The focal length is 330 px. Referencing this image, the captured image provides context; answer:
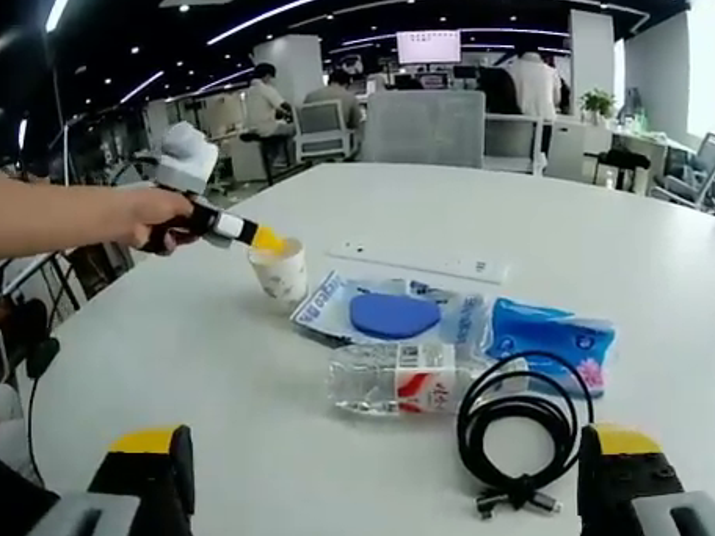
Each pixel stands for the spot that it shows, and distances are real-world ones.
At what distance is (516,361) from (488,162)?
1.746 meters

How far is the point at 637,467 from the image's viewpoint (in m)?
0.054

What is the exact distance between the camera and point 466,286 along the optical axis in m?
0.449

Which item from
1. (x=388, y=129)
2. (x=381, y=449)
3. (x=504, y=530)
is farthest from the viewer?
(x=388, y=129)

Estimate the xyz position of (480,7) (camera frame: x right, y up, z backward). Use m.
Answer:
(1.937, 4.418, -3.990)

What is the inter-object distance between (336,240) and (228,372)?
339 millimetres

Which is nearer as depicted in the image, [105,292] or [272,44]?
[105,292]

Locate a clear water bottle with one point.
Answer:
(397,376)

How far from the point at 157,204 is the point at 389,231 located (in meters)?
0.430

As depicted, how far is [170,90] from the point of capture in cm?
500.0

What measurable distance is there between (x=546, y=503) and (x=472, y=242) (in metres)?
0.449

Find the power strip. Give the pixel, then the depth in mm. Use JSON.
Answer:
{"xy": [421, 265], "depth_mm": 511}

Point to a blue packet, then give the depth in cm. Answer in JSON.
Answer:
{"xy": [549, 328], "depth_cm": 29.0}

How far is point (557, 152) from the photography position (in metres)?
2.527

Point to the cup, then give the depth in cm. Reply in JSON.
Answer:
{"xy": [278, 276], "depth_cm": 41.7}

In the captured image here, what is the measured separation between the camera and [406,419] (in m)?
0.282

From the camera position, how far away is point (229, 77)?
5185 mm

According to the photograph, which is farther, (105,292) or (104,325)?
(105,292)

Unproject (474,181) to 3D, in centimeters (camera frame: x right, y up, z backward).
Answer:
(32.4, 24.7, -87.0)

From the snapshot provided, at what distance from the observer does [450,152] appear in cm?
110.1

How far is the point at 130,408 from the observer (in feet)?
1.032

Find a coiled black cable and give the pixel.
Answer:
(522, 427)
